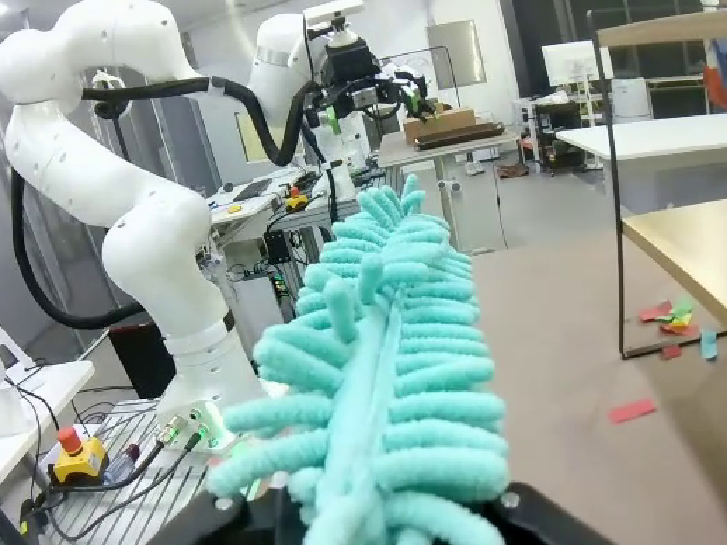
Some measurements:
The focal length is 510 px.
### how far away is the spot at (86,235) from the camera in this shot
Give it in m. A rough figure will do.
3.75 metres

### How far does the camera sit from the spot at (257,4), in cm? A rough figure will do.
501 centimetres

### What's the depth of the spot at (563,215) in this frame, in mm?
3607 millimetres

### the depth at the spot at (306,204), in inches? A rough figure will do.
87 inches

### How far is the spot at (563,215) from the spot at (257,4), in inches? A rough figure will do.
156 inches

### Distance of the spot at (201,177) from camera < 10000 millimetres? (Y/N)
Y

